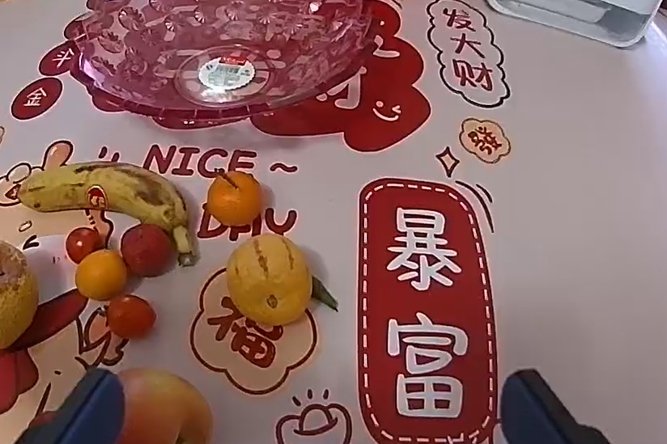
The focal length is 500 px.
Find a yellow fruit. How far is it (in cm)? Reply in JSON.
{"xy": [267, 271], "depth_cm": 27.2}
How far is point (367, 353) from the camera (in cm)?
30.0
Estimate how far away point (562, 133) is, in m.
0.431
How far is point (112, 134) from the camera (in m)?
0.395
